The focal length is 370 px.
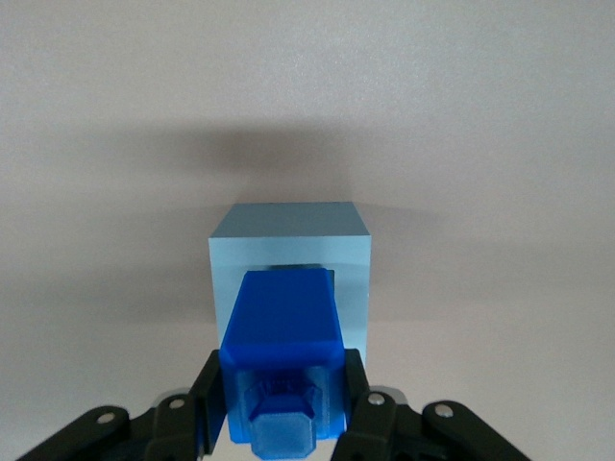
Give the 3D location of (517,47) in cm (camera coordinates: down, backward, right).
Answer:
(-12.7, -25.2, 14.2)

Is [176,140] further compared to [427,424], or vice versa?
[176,140]

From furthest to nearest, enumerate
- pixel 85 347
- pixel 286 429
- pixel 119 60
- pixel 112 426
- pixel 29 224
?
pixel 85 347, pixel 29 224, pixel 119 60, pixel 286 429, pixel 112 426

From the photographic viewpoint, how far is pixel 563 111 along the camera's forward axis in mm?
266

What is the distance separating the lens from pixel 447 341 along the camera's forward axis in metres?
0.320

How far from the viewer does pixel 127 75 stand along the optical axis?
0.249 meters

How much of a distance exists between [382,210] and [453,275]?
0.269 feet

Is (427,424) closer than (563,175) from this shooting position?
Yes

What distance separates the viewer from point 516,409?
0.345m

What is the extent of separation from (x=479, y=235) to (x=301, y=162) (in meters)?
0.152

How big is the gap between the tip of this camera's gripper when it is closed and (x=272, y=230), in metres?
0.083

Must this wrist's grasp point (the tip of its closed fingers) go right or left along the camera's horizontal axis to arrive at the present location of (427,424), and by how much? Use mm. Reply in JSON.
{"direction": "right", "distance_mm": 41}

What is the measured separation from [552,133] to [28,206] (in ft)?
1.287

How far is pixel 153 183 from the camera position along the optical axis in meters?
0.272

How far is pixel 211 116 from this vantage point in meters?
0.259

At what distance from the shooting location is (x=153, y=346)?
0.313 meters

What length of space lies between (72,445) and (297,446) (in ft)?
0.214

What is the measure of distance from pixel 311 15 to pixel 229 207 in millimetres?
144

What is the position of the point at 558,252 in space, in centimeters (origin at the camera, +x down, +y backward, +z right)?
(1.7, -29.9, 20.1)

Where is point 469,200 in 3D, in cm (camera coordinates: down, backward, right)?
(-2.4, -28.3, 12.1)

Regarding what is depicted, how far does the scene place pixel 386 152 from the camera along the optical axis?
10.65 inches

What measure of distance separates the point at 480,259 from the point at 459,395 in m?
0.134

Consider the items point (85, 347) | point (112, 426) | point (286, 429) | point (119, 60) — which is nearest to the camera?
point (112, 426)

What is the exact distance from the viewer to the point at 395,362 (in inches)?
12.80

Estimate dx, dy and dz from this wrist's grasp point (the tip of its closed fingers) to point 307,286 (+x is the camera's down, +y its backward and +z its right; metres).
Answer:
(-0.027, -0.021, 0.007)

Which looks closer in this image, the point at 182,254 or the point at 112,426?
the point at 112,426

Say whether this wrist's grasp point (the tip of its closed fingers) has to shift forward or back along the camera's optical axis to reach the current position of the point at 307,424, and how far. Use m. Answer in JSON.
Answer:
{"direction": "back", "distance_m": 0.036}
